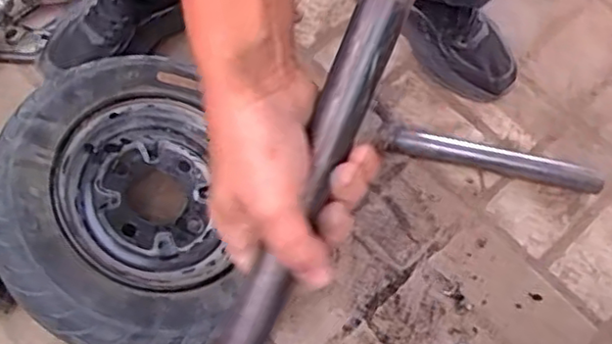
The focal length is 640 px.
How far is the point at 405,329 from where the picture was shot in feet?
2.40

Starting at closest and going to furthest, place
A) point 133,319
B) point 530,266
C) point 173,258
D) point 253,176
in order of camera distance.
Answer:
point 253,176
point 133,319
point 173,258
point 530,266

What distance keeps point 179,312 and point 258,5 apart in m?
0.37

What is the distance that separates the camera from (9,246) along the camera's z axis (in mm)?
569

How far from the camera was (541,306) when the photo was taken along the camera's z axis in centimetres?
76.1

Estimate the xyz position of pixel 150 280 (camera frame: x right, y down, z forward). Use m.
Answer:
(-0.152, 0.106, 0.612)

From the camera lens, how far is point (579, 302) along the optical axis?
769mm

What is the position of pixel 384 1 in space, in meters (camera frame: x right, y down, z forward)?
(0.037, -0.083, 0.320)

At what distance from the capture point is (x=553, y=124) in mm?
876

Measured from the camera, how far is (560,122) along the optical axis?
2.878 feet

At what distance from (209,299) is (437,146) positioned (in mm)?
354

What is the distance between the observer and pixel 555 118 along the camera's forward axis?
0.88 metres

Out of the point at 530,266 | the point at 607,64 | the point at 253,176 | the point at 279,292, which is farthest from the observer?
the point at 607,64

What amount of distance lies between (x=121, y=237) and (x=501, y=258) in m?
0.44

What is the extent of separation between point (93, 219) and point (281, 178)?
1.276 ft

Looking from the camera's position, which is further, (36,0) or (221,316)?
(36,0)

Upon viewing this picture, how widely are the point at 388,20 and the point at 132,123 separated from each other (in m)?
0.44

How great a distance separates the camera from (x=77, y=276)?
57.9 cm

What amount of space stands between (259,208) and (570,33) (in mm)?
777

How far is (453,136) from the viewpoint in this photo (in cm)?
83.1

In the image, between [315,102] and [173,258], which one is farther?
[173,258]

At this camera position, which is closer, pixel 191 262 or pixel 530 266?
pixel 191 262

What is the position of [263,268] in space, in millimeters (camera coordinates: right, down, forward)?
(-23, 52, 344)
